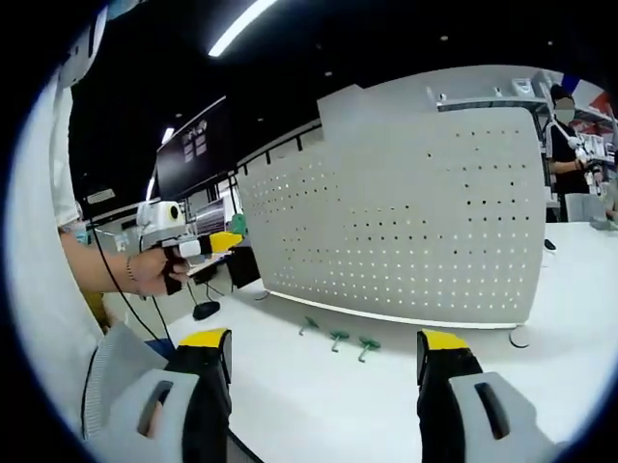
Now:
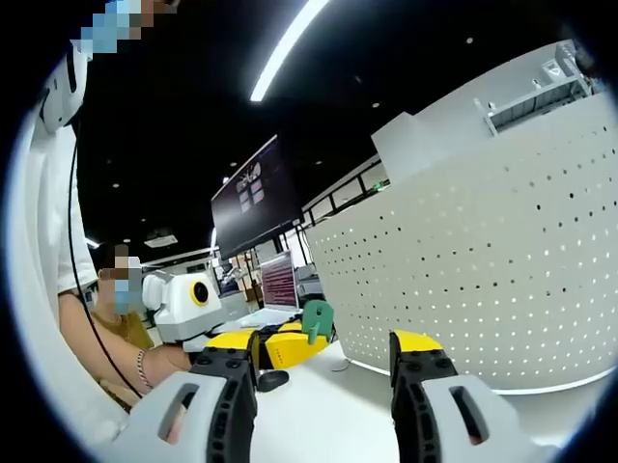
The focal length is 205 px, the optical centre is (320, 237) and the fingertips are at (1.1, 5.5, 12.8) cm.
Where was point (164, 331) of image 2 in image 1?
[149, 239]
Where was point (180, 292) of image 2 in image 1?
[163, 211]
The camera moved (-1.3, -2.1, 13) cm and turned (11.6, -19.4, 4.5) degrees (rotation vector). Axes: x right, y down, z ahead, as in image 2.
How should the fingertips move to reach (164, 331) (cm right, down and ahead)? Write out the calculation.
Same point in image 1: (149, 239)
Lens distortion: too large to triangulate
Estimated depth: about 14.2 cm
Right of the camera: about -15.4 cm
Down from the camera: about 9.3 cm
Offset = (right, down, depth) - fingertips = (-15.4, 9.3, 14.2) - (1.1, 5.5, 12.8) = (-16.5, 3.8, 1.4) cm
Between the fingers? no
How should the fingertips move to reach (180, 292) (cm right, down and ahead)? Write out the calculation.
Same point in image 1: (163, 211)
Lens distortion: too large to triangulate
Estimated depth: about 15.7 cm
Right of the camera: about -13.5 cm
Down from the camera: about 5.3 cm
Offset = (right, down, depth) - fingertips = (-13.5, 5.3, 15.7) - (1.1, 5.5, 12.8) = (-14.6, -0.2, 2.9) cm
Between the fingers? no
